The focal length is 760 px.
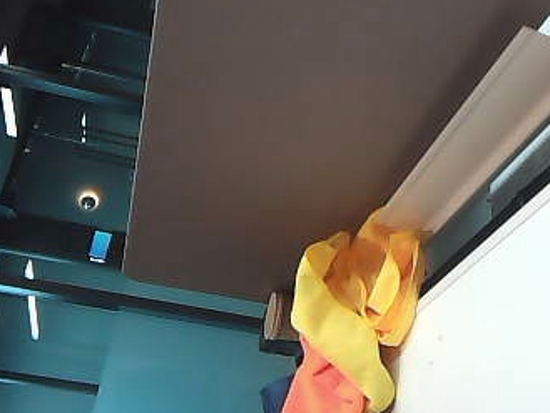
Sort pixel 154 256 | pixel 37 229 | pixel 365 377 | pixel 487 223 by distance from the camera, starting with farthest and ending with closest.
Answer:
pixel 37 229 → pixel 154 256 → pixel 365 377 → pixel 487 223

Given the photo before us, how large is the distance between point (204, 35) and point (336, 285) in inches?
14.54

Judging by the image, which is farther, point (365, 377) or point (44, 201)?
point (44, 201)

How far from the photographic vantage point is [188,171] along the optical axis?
89.1 cm

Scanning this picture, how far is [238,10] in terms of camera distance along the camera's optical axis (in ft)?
2.111

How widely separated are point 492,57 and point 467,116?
0.057 metres

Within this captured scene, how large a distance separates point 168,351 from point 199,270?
2.306 meters

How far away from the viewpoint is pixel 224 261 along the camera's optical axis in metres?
1.108

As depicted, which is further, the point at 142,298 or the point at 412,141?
the point at 142,298

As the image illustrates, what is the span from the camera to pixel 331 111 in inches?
29.78

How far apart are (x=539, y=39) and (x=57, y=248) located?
4987 millimetres

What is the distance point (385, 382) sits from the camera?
33.74 inches

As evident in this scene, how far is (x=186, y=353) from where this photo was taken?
131.80 inches

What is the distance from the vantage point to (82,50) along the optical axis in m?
5.354

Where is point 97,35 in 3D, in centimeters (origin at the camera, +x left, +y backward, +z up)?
(123.0, -534.9, 118.9)

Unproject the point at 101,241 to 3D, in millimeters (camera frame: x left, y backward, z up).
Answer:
(1180, -5281, -237)

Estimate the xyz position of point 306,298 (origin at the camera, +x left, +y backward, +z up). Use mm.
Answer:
(-37, -881, -106)

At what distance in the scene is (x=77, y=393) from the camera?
4.254m

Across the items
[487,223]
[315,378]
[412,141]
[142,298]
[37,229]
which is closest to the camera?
[487,223]

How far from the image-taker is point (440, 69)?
0.681 m

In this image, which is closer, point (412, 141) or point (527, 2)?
point (527, 2)

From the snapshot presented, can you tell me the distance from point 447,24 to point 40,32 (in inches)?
203.30

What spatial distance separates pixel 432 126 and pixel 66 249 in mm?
4771
